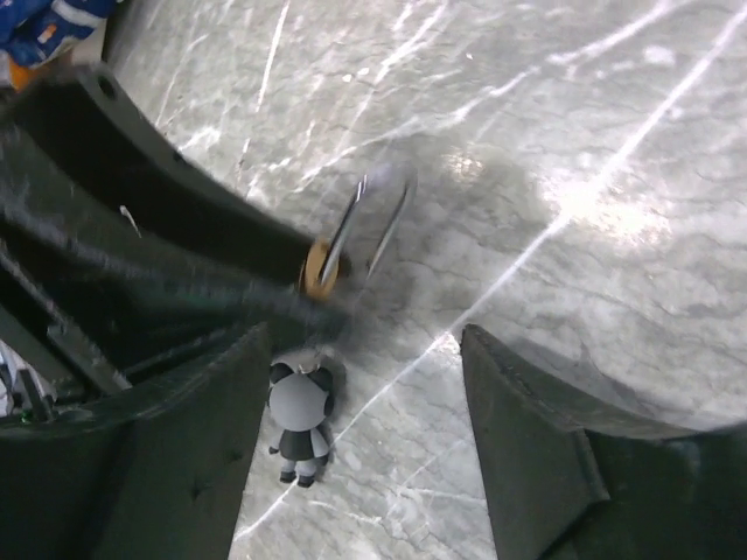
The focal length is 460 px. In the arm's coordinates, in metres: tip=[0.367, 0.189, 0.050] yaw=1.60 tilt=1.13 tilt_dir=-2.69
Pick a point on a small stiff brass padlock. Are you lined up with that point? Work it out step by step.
Small stiff brass padlock: at (320, 271)
Going straight down, the gripper lands at: (434, 332)
Error right in the image ~ -0.028 m
Error up in the image ~ 0.024 m
Image right, in the arm's axes = (cos(yaw), sin(yaw)) = (cos(1.60), sin(1.60)) = (-0.029, 1.000)
Image up, in the arm's axes = (-sin(yaw), cos(yaw)) = (-1.000, -0.029)
Move = error right * image right + error up * image up = -0.028 * (-0.029, 1.000) + 0.024 * (-1.000, -0.029) = (-0.023, -0.029) m
Goal = tip + move = (0.367, 0.189) + (-0.023, -0.029) = (0.344, 0.160) m
Length of the move = sqrt((-0.023)**2 + (-0.029)**2) = 0.037 m
Lined up (within 0.02 m)? 0.037 >= 0.02, so no
